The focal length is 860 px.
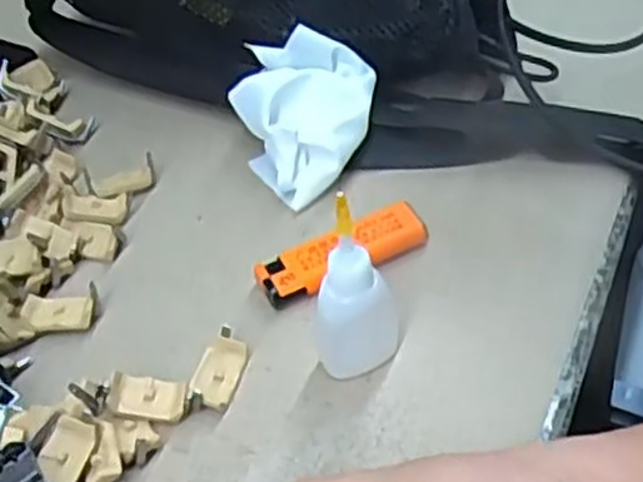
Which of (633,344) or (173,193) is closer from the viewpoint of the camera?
(173,193)

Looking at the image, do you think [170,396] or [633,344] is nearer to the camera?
[170,396]

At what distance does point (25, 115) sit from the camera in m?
0.48

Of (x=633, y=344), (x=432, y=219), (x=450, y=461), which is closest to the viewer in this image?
(x=450, y=461)

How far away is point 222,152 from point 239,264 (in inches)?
3.12

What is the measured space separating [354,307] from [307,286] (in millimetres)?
58

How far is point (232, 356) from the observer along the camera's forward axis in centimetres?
37.2

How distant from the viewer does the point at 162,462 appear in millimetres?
348

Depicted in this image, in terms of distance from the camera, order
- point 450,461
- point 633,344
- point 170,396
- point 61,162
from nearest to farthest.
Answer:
point 450,461 < point 170,396 < point 61,162 < point 633,344

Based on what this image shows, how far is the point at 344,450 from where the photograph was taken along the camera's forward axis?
1.125 feet

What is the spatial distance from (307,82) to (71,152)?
140 millimetres

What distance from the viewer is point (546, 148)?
0.43 metres

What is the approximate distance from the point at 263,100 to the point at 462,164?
0.11 meters

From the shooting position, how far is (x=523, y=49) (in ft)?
1.50

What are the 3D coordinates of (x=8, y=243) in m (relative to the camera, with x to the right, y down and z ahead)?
(-0.148, 0.001, 0.409)

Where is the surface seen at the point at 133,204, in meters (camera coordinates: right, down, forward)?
(-0.097, -0.019, 0.445)

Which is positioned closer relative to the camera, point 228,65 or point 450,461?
point 450,461

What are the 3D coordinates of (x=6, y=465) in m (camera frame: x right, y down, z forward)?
(-0.114, 0.081, 0.314)

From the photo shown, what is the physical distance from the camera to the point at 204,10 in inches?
18.11

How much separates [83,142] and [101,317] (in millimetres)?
125

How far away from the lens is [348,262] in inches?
12.86

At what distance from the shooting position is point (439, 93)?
46.2cm

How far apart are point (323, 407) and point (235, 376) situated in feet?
0.13
